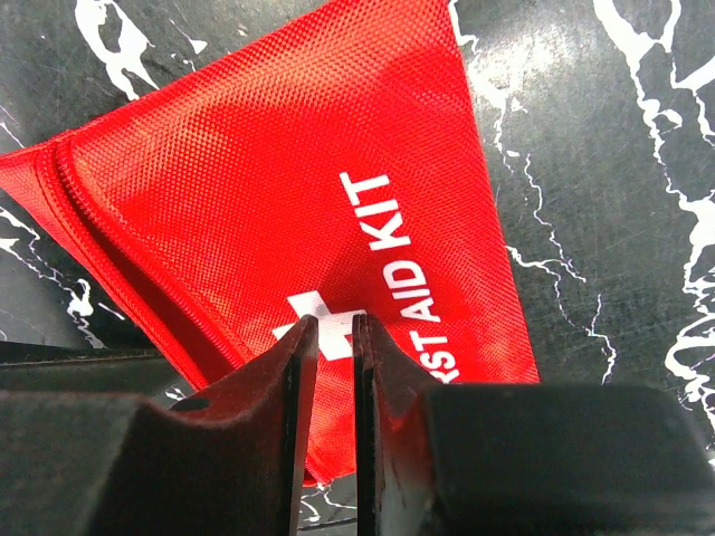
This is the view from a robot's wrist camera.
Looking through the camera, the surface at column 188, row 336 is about 15.8 centimeters away.
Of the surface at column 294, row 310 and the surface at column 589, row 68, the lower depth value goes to the surface at column 589, row 68.
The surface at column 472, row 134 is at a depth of 12.0 centimeters.
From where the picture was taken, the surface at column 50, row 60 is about 12.0 centimeters away.
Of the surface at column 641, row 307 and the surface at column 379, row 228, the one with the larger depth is the surface at column 641, row 307.
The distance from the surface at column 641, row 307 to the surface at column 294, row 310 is 12.6 centimeters.
